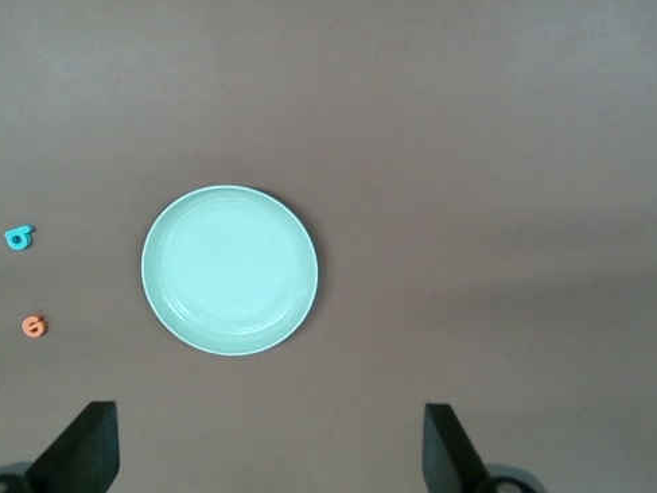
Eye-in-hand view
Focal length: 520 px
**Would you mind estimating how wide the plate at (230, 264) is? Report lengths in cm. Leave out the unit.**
19.7

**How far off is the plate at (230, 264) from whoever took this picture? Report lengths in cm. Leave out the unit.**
60.1

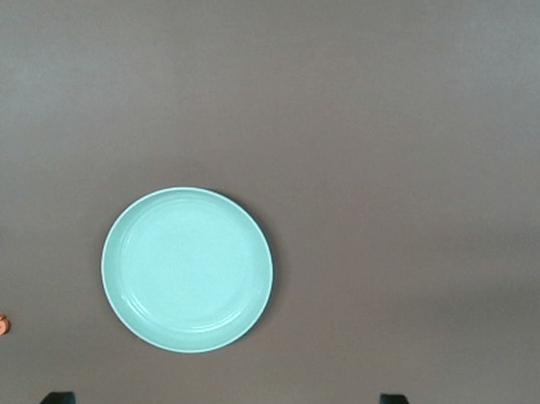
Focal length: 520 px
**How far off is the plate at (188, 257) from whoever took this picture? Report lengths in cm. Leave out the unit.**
61.0

